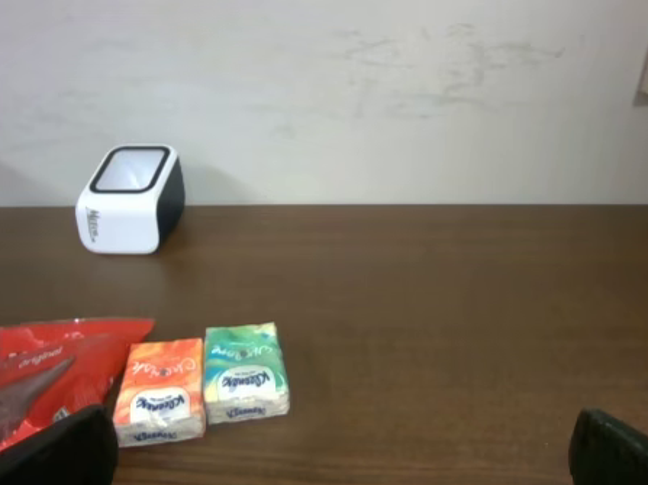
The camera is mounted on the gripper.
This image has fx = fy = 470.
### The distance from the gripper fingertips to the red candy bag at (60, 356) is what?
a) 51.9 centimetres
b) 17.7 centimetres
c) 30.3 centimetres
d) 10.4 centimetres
c

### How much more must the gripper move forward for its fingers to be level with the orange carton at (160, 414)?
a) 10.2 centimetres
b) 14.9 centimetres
b

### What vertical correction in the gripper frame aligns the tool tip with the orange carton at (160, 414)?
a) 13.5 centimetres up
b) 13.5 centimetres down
b

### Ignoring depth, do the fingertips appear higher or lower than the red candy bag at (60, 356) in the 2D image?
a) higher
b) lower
b

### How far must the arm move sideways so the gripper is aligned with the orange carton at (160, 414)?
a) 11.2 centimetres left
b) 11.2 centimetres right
a

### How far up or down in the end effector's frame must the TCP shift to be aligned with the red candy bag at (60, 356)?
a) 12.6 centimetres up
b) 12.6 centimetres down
b

